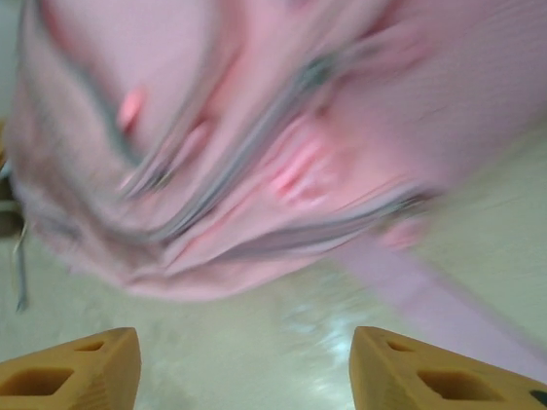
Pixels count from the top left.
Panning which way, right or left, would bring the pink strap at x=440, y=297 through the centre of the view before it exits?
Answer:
Right
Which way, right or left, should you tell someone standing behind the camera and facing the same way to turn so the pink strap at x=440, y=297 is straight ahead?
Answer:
Right
